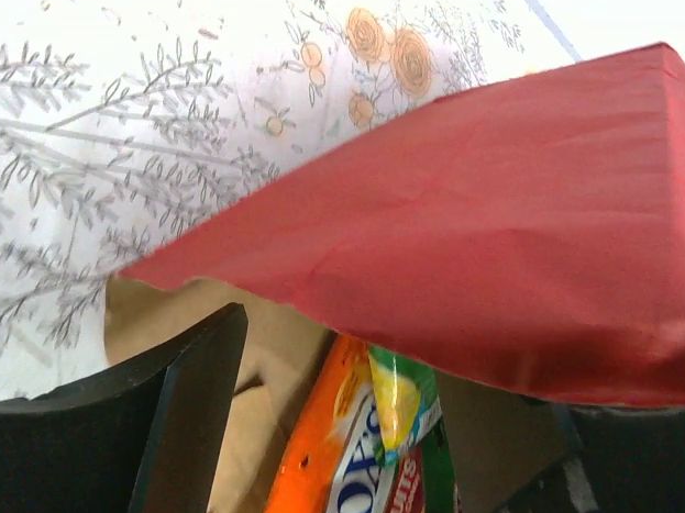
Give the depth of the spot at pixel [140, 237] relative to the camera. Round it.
It's about 15 centimetres away.

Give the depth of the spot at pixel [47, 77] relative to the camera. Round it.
It's about 13 centimetres away.

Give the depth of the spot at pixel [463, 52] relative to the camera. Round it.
It's about 29 centimetres away.

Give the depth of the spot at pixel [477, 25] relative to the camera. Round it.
It's about 31 centimetres away.

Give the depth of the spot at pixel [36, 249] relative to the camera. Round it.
It's about 13 centimetres away.

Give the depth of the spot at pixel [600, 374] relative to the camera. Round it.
It's about 7 centimetres away.

